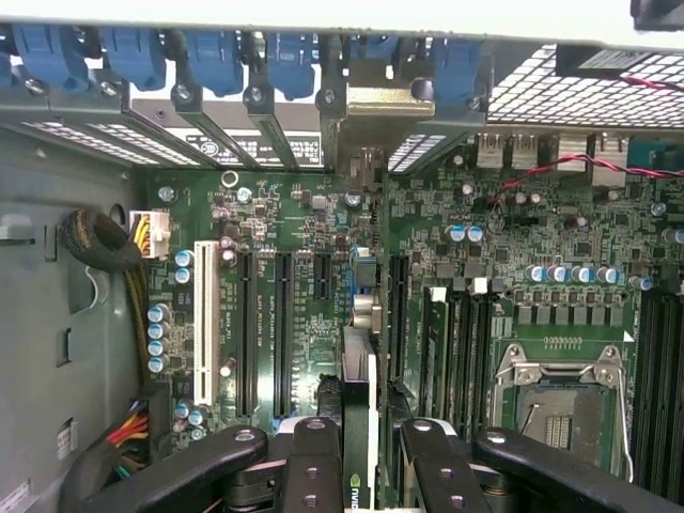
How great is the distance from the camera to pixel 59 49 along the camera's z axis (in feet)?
0.333

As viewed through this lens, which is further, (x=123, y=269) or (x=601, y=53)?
(x=123, y=269)

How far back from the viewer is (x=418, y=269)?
230 millimetres

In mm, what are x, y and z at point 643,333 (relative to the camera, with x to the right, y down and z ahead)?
(171, 41, 235)

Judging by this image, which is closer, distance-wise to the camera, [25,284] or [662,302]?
[25,284]

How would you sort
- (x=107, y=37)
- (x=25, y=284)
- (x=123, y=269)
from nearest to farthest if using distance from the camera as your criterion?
(x=107, y=37), (x=25, y=284), (x=123, y=269)

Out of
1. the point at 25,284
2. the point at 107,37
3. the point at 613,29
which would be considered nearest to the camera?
the point at 613,29

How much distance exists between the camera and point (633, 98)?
15.3 cm

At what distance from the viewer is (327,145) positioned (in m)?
0.165

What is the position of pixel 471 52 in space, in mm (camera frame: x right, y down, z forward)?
(32, -51, 102)

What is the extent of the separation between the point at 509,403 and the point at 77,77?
244mm

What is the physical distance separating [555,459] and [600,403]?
18.2cm

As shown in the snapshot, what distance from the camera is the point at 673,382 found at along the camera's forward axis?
0.238 m

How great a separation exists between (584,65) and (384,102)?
4.8cm

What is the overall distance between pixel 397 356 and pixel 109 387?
0.482 ft

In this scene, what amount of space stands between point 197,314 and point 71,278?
6.2cm

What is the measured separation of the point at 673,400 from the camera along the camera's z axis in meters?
0.238

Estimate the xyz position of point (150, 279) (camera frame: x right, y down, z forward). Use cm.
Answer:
(-10.3, 1.0, 22.7)

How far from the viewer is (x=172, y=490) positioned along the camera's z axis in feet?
0.259

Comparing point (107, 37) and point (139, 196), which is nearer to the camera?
point (107, 37)

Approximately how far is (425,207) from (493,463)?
0.154 meters

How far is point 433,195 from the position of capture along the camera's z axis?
0.229 meters

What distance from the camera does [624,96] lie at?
0.151 m
